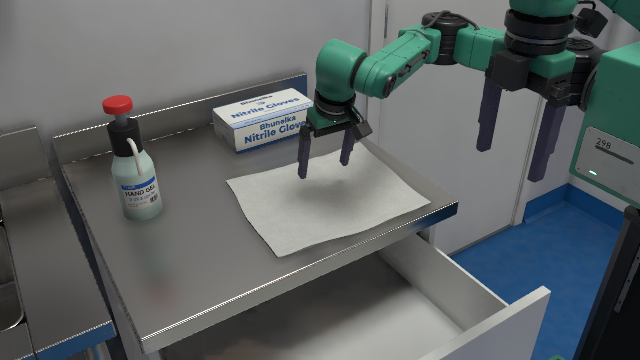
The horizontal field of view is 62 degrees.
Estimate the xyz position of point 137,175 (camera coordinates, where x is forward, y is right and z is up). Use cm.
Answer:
(93.8, -31.8, 0.8)

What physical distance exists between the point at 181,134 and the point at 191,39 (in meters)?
0.219

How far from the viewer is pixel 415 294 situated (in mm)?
1175

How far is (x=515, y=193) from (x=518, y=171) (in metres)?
0.117

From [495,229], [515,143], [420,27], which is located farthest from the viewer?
[495,229]

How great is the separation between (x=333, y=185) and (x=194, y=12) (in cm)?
49.4

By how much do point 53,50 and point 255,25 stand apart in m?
0.442

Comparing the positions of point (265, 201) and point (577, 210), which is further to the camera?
point (577, 210)

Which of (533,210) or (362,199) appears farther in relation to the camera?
(533,210)

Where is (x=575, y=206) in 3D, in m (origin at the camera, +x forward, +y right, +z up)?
(2.496, 1.186, -0.123)

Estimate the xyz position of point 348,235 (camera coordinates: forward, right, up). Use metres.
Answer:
(0.937, 0.050, -0.097)

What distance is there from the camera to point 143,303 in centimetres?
81.5

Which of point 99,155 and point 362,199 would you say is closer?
point 362,199

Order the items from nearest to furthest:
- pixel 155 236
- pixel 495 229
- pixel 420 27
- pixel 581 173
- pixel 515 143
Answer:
pixel 581 173
pixel 155 236
pixel 420 27
pixel 515 143
pixel 495 229

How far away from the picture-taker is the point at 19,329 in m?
0.801

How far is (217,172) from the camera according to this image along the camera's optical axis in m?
1.122

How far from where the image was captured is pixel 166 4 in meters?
1.135

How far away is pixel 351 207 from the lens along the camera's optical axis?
1.007 metres

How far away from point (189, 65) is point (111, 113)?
1.247 feet

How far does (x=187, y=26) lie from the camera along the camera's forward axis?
3.876 ft

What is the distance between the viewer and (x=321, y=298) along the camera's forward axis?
1168 millimetres

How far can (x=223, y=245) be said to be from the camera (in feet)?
3.037

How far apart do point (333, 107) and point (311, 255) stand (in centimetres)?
24.9
